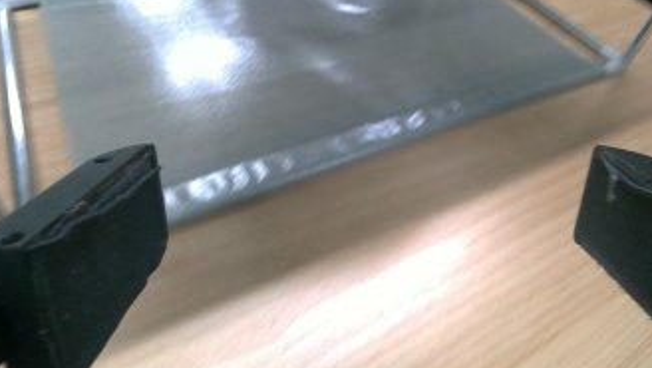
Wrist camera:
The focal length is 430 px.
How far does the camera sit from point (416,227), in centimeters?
26 cm
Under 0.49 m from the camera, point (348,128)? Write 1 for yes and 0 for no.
1
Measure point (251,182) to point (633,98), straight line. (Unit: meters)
0.34 m
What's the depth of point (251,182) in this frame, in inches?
11 in
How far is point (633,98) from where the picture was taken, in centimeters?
36 cm
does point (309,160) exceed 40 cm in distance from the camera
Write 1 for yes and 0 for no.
0
